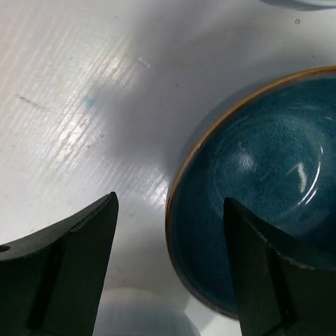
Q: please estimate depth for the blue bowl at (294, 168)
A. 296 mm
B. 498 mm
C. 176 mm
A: C
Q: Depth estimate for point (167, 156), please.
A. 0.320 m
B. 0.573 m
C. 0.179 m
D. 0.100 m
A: C
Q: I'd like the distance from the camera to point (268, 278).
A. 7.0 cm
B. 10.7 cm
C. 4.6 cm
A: A
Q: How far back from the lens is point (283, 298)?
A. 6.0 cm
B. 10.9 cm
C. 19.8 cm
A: A
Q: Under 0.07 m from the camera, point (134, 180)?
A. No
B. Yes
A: A
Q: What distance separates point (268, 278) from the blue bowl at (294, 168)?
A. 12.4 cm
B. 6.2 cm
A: A
